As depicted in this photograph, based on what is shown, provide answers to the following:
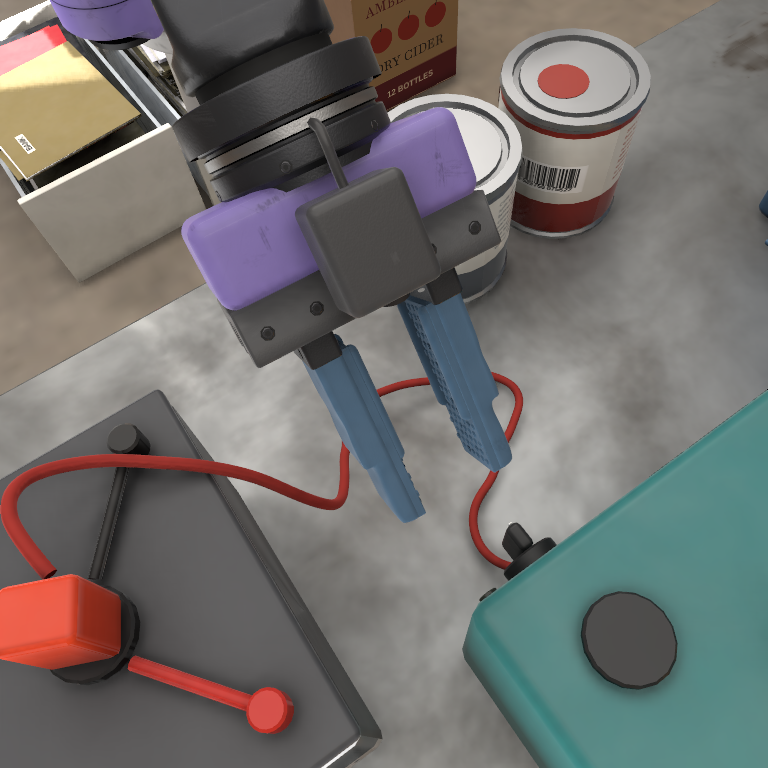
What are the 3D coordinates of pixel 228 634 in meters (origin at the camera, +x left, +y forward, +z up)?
(0.066, 0.289, -0.107)

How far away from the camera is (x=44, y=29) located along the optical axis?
1703 millimetres

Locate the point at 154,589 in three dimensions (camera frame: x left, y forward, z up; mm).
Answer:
(102, 300, -91)

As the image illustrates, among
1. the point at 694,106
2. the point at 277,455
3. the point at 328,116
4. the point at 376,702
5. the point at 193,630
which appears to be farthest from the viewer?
the point at 694,106

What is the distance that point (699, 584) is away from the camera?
306mm

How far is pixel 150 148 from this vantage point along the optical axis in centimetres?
154.1

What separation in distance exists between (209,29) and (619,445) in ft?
1.30

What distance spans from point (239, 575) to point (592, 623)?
0.16 metres

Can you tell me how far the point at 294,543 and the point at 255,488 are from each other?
2.01 inches

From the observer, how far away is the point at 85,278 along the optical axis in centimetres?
169.3

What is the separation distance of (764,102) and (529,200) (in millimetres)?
284

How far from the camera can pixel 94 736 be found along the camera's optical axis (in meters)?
0.27

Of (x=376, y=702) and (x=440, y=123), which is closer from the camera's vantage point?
(x=440, y=123)

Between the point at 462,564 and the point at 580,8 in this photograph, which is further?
the point at 580,8

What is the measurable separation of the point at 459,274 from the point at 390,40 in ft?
4.80

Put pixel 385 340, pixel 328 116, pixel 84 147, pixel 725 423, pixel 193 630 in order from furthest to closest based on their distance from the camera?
pixel 84 147, pixel 385 340, pixel 725 423, pixel 193 630, pixel 328 116

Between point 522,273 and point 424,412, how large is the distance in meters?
0.15

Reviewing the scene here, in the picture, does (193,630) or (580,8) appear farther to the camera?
(580,8)

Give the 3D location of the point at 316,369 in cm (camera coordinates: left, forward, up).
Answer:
(2.3, 23.5, 0.5)

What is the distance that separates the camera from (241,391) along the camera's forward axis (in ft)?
1.74

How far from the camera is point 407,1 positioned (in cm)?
168.3

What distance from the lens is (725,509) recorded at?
1.053ft

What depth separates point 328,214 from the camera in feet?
0.63
